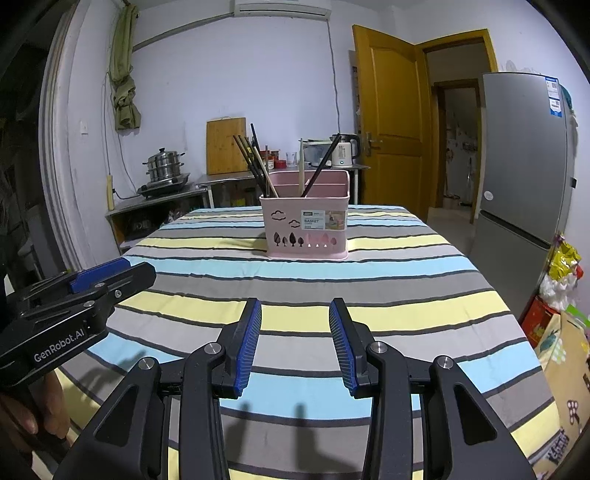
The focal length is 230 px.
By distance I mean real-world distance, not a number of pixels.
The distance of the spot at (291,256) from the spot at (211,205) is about 1.10 m.
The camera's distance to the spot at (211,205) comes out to 1.33 m.
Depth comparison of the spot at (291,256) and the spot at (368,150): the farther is the spot at (368,150).
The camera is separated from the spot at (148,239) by 0.51 m.
